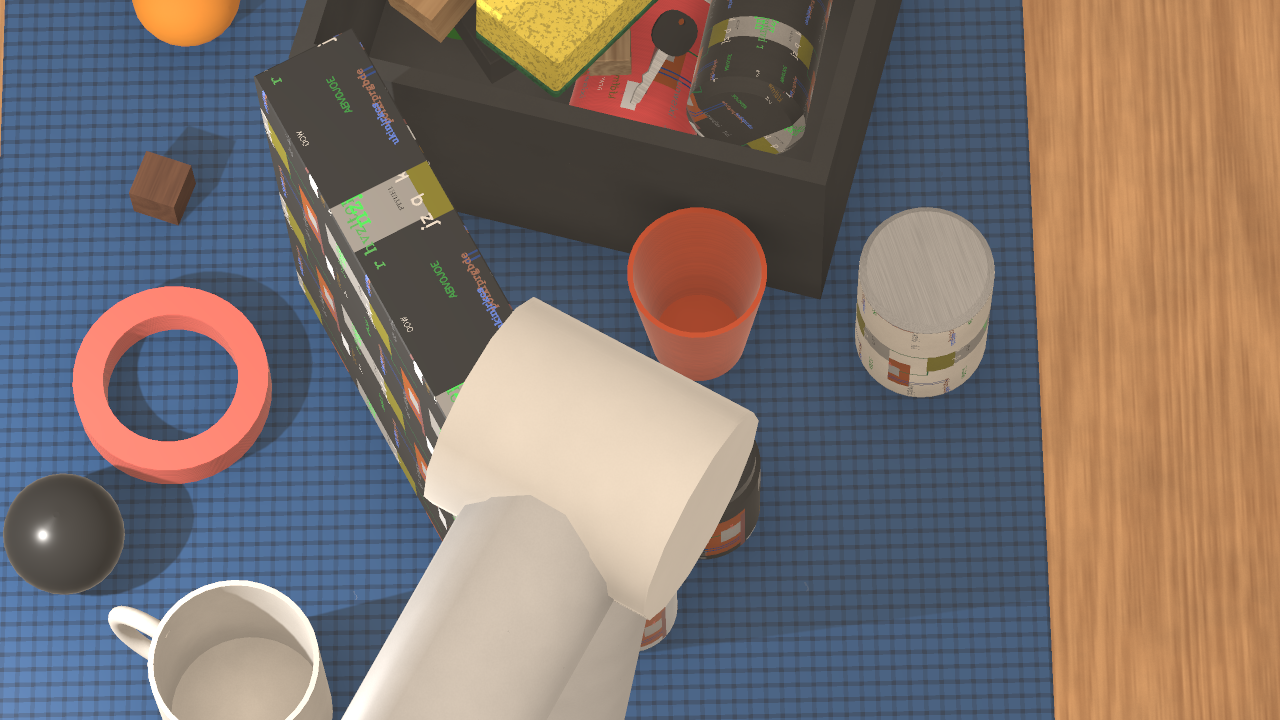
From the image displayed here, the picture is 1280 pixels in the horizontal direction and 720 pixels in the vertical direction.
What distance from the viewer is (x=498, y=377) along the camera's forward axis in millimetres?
2219

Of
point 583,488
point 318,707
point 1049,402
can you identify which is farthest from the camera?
point 1049,402

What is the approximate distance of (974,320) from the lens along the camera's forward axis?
9.186 ft

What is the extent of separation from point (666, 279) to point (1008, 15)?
267 mm

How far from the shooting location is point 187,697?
9.289ft

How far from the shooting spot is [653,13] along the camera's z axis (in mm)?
2890

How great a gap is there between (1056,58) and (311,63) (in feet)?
4.191

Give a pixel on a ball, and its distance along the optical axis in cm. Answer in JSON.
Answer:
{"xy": [63, 534], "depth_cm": 280.1}

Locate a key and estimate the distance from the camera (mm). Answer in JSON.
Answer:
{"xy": [667, 44], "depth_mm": 2866}

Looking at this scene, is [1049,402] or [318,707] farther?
[1049,402]

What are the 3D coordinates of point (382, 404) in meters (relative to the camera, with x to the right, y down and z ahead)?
(-0.141, 0.024, 2.815)

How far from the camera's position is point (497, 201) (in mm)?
2901

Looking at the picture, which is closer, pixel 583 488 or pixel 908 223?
pixel 583 488

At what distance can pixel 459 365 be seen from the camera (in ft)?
8.480

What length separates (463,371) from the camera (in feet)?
8.477

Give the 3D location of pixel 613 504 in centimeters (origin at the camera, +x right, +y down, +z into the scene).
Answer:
(-1.1, 6.2, 220.6)

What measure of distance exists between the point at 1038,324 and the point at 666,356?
36.75 inches

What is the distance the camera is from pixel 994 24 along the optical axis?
2.968 meters

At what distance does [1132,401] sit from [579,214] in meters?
0.937
